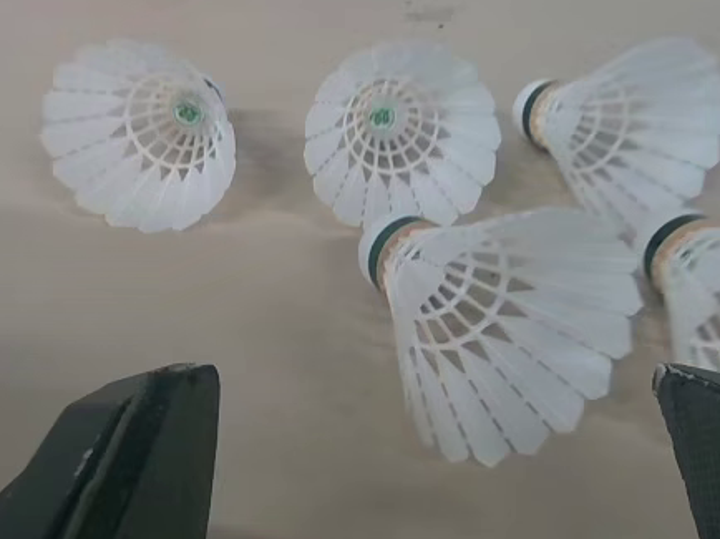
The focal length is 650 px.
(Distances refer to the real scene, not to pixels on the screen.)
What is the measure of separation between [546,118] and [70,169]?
0.572 ft

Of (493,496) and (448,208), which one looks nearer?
(493,496)

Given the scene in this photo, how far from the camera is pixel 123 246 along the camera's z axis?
225 mm

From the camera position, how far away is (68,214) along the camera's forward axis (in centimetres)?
24.0

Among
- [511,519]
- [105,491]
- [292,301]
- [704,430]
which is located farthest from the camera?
[292,301]

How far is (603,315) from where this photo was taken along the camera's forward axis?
0.507ft

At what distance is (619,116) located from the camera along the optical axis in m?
0.224

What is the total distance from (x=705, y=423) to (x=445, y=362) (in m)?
0.076

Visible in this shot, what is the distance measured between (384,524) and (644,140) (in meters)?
0.155

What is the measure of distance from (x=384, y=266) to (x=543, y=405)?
60mm

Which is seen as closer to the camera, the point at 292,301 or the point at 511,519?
the point at 511,519

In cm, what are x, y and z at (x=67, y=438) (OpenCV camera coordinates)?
(-3.1, 1.8, 6.8)

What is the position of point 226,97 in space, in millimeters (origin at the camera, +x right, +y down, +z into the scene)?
(-61, -78, 305)

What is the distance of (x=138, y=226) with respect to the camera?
0.763 feet

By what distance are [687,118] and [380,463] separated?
0.153m

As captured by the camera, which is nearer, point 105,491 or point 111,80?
point 105,491

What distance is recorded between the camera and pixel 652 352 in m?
0.180

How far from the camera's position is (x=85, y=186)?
235 mm

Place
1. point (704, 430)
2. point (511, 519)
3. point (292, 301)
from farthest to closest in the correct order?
point (292, 301) > point (511, 519) > point (704, 430)

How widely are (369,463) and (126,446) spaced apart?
93 millimetres

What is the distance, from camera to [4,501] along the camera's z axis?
0.198 feet

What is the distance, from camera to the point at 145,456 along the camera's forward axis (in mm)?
67

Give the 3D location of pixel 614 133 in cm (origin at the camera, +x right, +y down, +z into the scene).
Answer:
(8.7, -4.6, 22.4)
